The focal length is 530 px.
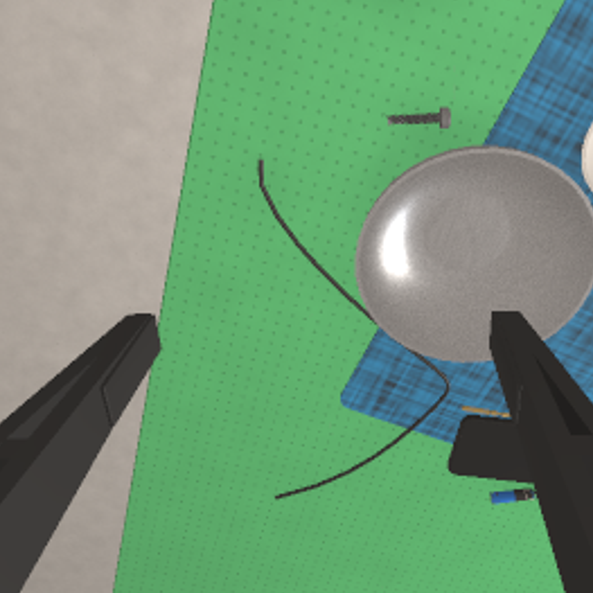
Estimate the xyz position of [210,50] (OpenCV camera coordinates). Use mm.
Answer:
(-59, -169, 354)

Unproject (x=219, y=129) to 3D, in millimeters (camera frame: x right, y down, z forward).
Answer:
(-55, -123, 385)

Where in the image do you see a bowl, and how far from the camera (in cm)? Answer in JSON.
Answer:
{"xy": [476, 251], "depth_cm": 40.8}

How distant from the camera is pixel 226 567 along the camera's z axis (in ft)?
2.21

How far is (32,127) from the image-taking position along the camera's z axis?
1245 mm

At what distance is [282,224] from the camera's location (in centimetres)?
41.6

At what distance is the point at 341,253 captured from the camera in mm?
431

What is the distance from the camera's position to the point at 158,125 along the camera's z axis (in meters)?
1.20

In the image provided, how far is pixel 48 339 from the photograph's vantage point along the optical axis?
62.49 inches

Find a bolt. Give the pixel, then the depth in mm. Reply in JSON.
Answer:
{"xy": [425, 118], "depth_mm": 350}

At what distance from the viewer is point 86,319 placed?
1535mm

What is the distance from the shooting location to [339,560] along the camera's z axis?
0.65m
